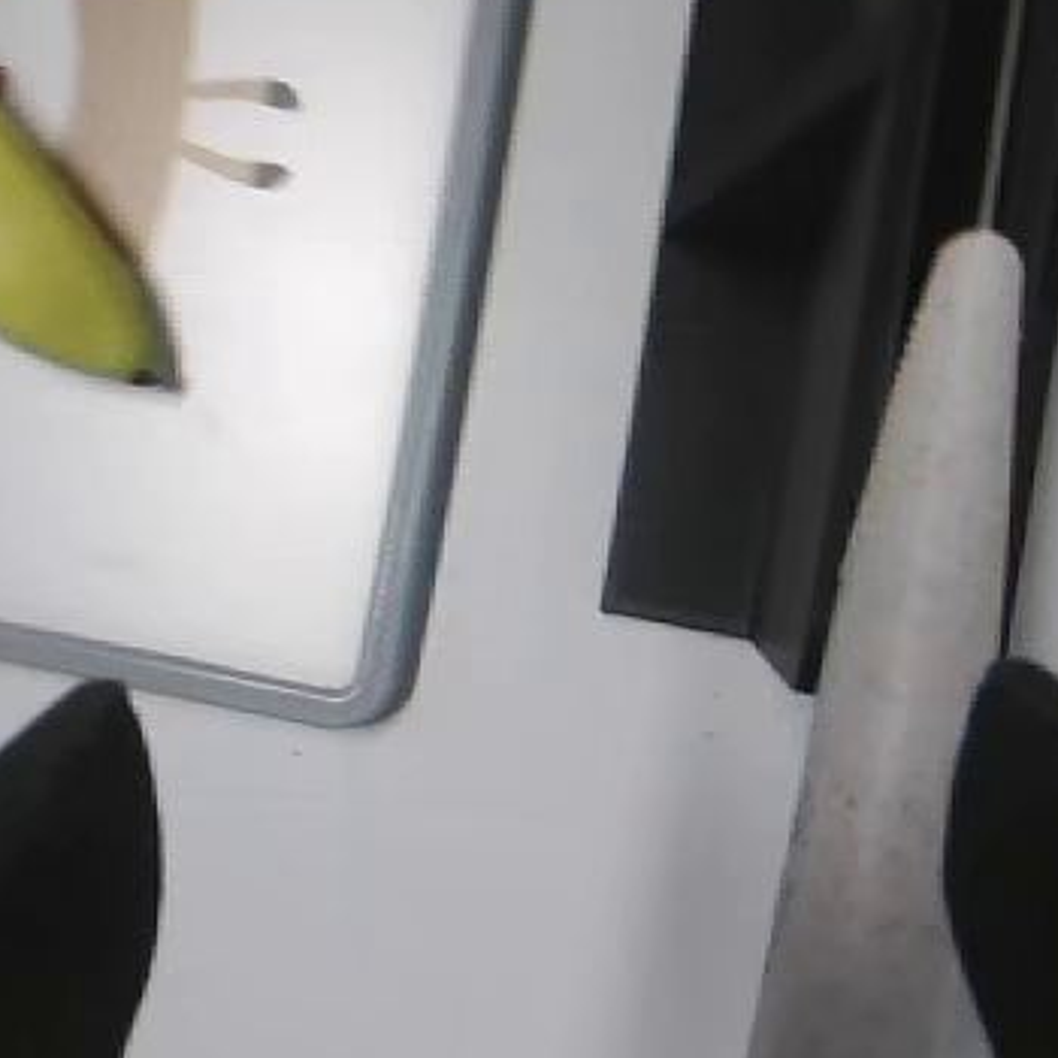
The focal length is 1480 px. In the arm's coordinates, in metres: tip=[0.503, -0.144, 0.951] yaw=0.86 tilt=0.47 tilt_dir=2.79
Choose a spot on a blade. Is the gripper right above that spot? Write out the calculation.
Blade: pixel (905, 693)
Going straight down, the gripper lands at: (698, 622)
Offset right in the image ≈ 0.029 m
Offset up in the image ≈ 0.004 m
Image right, in the arm's axes = (cos(yaw), sin(yaw)) = (cos(0.86), sin(0.86)) = (0.652, 0.758)
Image up, in the arm's axes = (-sin(yaw), cos(yaw)) = (-0.758, 0.652)
Move = offset right · image right + offset up · image up = 0.029 · (0.652, 0.758) + 0.004 · (-0.758, 0.652) = (0.016, 0.025) m
Goal = tip + move = (0.503, -0.144) + (0.016, 0.025) = (0.519, -0.119) m
Distance to move = √(0.016² + 0.025²) = 0.030 m
Lined up (within 0.02 m)? 0.030 ≥ 0.02, so no
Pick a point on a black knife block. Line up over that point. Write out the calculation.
Black knife block: pixel (781, 267)
Going straight down, the gripper lands at: (698, 622)
Offset right in the image ≈ 0.017 m
Offset up in the image ≈ 0.070 m
Image right, in the arm's axes = (cos(yaw), sin(yaw)) = (cos(0.86), sin(0.86)) = (0.652, 0.758)
Image up, in the arm's axes = (-sin(yaw), cos(yaw)) = (-0.758, 0.652)
Move = offset right · image right + offset up · image up = 0.017 · (0.652, 0.758) + 0.070 · (-0.758, 0.652) = (-0.042, 0.059) m
Goal = tip + move = (0.503, -0.144) + (-0.042, 0.059) = (0.461, -0.085) m
Distance to move = √((-0.042)² + 0.059²) = 0.072 m
Lined up before moving (within 0.02 m)? 0.072 ≥ 0.02, so no
